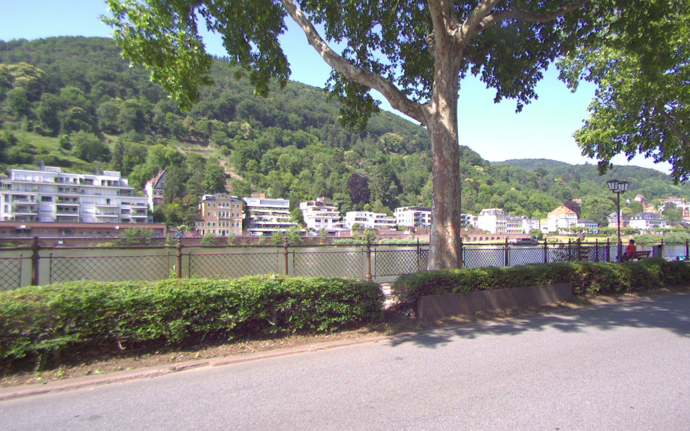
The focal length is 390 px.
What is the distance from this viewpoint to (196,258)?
9.05 m

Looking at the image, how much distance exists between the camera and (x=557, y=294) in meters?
8.77

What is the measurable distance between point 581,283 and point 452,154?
4.44 metres

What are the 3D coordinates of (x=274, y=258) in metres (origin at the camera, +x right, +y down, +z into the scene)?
(-1.78, 1.04, 9.94)

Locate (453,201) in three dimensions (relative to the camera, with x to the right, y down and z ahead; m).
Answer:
(2.64, -0.32, 9.34)

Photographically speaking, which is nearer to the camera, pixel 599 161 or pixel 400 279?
pixel 400 279

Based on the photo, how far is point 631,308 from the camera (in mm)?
7903

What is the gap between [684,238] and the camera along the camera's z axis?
79.5 feet

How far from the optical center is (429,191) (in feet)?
31.1

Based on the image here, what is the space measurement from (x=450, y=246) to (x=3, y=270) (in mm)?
9083

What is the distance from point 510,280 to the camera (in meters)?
8.08

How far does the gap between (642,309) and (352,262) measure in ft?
22.2

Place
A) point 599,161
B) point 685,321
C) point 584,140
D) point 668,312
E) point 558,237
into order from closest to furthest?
point 685,321
point 668,312
point 558,237
point 584,140
point 599,161

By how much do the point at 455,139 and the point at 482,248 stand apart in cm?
523

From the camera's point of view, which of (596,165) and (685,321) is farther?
(596,165)

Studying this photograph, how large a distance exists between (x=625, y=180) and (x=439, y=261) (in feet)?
42.6

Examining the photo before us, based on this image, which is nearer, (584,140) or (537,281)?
(537,281)

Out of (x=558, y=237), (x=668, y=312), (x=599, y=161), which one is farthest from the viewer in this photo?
(x=599, y=161)

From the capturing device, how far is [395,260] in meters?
11.7

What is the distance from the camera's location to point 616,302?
28.3 ft

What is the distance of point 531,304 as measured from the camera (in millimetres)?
8160

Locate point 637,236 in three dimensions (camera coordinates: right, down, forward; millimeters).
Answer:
(17393, 1192, 22450)

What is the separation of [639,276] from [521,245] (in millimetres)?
4375
